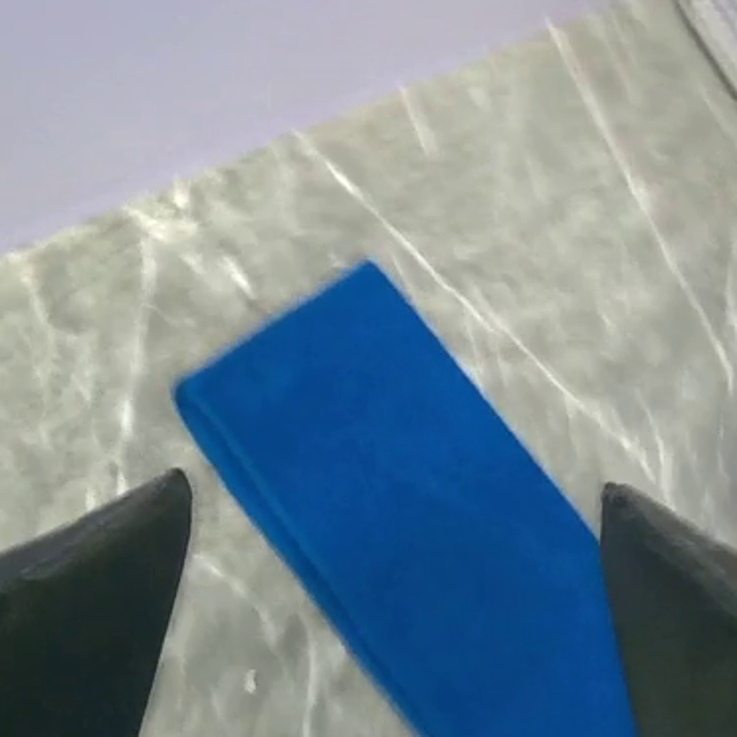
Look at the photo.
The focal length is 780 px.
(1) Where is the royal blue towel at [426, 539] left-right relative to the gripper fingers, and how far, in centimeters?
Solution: Right by 0.6 centimeters.
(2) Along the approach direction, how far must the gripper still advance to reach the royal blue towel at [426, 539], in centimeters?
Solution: 14.0 centimeters.
